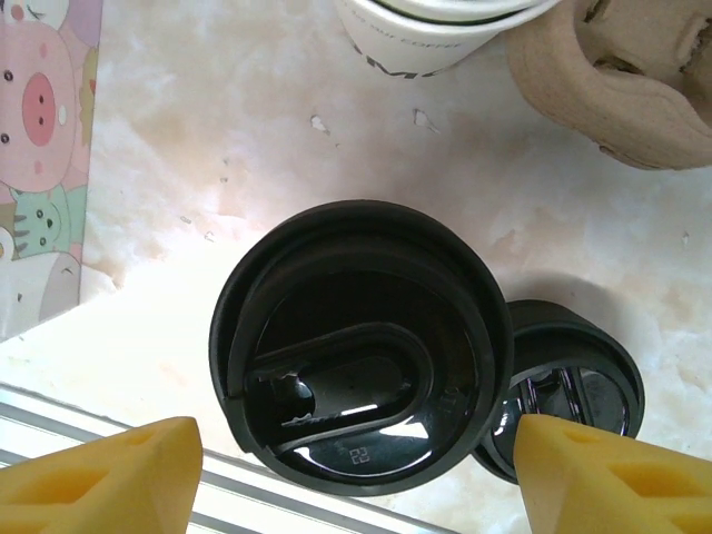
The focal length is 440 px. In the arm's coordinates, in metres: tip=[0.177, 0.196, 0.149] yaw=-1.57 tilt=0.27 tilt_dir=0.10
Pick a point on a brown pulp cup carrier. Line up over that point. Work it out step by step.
Brown pulp cup carrier: pixel (641, 99)
Where the gripper would land: (360, 393)
Offset right in the picture ~ 0.091 m
Offset up in the picture ~ 0.081 m
Picture right, in the arm's axes = (cos(yaw), sin(yaw)) = (cos(-1.57), sin(-1.57)) = (0.001, -1.000)
Picture up, in the arm's axes = (-sin(yaw), cos(yaw)) = (1.000, 0.001)
Move = offset right * picture right + offset up * picture up = 0.091 * (0.001, -1.000) + 0.081 * (1.000, 0.001) = (0.081, -0.091) m
New position = tip + move = (0.177, 0.196) + (0.081, -0.091) = (0.258, 0.105) m
Length of the move = sqrt(0.081**2 + (-0.091)**2) = 0.122 m
Lined up to begin with (within 0.02 m)? 0.122 >= 0.02, so no
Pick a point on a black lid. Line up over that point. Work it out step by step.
Black lid: pixel (362, 347)
Where the gripper would land: (360, 393)
Offset right in the picture ~ 0.000 m
Offset up in the picture ~ 0.012 m
Picture right, in the arm's axes = (cos(yaw), sin(yaw)) = (cos(-1.57), sin(-1.57)) = (0.001, -1.000)
Picture up, in the arm's axes = (-sin(yaw), cos(yaw)) = (1.000, 0.001)
Move = offset right * picture right + offset up * picture up = 0.000 * (0.001, -1.000) + 0.012 * (1.000, 0.001) = (0.012, 0.000) m
New position = tip + move = (0.177, 0.196) + (0.012, 0.000) = (0.189, 0.196) m
Length of the move = sqrt(0.012**2 + 0.000**2) = 0.012 m
Lined up to begin with (within 0.02 m)? 0.012 < 0.02, so yes
